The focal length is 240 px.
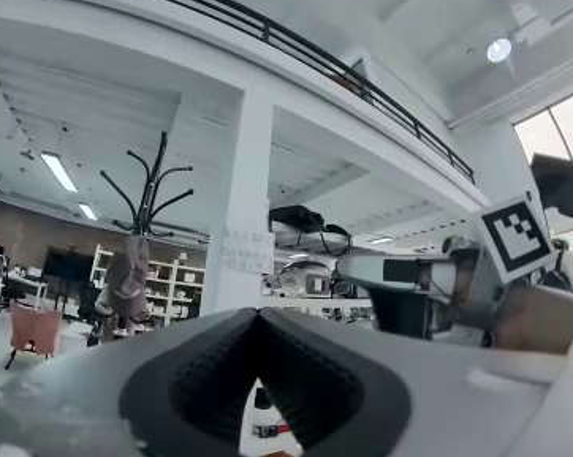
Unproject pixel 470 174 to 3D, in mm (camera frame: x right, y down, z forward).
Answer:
(3536, -872, 4010)

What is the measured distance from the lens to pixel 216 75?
1.179 m

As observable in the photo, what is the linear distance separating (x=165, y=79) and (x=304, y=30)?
2919 millimetres

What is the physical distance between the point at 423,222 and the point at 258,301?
4124 mm

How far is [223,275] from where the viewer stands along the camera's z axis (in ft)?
3.425

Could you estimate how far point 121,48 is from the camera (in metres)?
0.870

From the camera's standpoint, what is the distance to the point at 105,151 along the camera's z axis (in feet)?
7.325

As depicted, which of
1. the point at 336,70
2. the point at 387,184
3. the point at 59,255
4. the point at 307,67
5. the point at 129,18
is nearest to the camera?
the point at 129,18

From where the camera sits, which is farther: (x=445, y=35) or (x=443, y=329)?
(x=445, y=35)

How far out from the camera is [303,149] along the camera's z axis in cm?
226.5

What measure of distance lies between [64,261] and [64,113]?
12.317 feet

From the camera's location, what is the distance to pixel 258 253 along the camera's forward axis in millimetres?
1157

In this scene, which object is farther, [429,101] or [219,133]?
[429,101]

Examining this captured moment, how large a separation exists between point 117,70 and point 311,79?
1325 millimetres

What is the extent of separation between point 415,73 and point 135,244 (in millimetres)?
5293

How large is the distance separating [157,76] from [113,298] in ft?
4.122

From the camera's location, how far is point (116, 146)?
7.114ft

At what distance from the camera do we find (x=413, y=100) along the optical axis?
4.045 m

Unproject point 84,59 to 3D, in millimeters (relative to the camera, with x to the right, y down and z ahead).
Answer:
(-1181, -971, 874)

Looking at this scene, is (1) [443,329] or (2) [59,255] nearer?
(1) [443,329]

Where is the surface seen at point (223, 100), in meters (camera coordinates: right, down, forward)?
(-0.391, -0.826, 1.355)

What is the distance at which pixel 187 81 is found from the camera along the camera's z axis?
1170 millimetres

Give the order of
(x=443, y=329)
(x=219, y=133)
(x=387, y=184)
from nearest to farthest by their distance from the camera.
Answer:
(x=443, y=329) → (x=219, y=133) → (x=387, y=184)
